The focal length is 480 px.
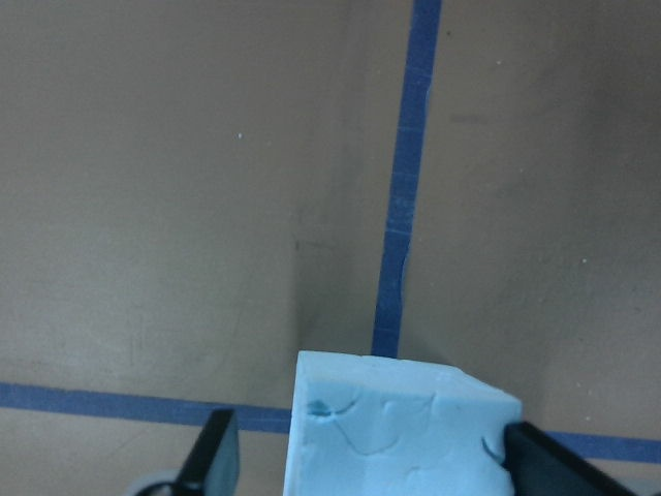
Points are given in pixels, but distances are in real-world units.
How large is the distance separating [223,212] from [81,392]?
8.8 cm

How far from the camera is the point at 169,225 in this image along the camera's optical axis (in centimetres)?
17.6

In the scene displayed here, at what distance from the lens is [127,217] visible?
0.18m

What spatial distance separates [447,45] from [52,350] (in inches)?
7.25

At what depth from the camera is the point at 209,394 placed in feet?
0.60

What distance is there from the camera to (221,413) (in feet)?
0.47

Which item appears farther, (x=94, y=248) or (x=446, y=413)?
(x=94, y=248)

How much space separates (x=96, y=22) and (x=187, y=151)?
0.05 meters

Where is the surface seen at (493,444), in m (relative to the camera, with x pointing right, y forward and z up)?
(0.043, 0.129, -0.053)

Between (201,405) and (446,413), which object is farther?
(201,405)

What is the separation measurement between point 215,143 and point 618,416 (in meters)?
0.19

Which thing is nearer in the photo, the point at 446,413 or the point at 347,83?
the point at 446,413

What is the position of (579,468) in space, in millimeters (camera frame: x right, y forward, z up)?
(58, 111, -51)

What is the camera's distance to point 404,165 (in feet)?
0.58

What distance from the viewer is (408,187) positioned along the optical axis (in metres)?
0.18

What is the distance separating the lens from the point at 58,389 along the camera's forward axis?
182 millimetres

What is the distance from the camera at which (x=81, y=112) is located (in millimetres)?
171

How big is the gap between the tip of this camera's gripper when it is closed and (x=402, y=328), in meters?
0.04

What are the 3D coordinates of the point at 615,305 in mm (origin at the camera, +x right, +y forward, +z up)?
(109, 184, -22)

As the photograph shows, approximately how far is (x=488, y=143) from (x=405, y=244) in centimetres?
4.8

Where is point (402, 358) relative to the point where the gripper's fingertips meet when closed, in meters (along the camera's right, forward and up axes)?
(0.015, 0.024, 0.015)

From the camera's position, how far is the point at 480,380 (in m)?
0.18

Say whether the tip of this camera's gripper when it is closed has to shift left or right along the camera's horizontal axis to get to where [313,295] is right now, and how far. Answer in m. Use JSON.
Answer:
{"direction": "left", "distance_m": 0.019}

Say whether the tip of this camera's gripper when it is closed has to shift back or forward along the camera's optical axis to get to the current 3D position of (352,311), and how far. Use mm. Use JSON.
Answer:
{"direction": "forward", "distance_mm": 22}
